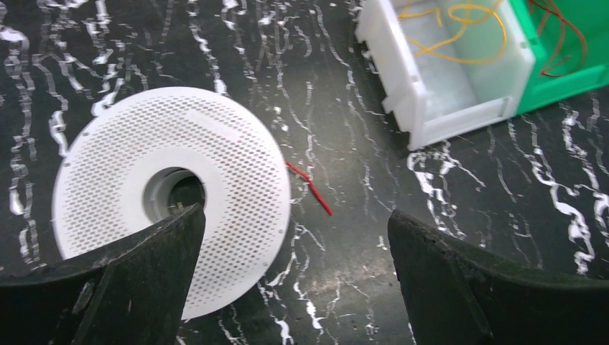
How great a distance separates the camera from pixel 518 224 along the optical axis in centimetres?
34.3

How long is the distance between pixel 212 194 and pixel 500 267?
0.225 meters

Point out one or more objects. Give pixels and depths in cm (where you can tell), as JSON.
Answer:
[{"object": "white perforated spool", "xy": [144, 144], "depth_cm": 26.8}, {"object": "short red wire", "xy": [312, 188]}]

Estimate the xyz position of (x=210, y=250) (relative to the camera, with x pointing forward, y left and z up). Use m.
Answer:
(0.259, 0.073, -0.062)

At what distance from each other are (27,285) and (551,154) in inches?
18.06

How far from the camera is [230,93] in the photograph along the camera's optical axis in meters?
0.346

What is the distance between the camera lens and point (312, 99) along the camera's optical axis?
1.150ft

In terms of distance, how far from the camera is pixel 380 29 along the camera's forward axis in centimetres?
30.5

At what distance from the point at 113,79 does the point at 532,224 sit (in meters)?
0.495

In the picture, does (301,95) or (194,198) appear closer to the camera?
(194,198)

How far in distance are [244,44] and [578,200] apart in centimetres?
42.2

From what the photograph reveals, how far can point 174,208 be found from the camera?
12.80 inches

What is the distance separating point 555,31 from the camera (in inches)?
14.28

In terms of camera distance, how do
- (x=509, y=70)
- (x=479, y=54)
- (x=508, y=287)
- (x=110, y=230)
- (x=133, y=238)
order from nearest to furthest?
(x=508, y=287) < (x=133, y=238) < (x=110, y=230) < (x=509, y=70) < (x=479, y=54)

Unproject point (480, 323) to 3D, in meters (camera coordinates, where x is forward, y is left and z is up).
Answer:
(0.073, -0.043, -0.035)

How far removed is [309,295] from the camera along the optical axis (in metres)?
0.322

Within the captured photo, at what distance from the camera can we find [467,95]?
1.176ft

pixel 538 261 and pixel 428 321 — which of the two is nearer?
pixel 428 321
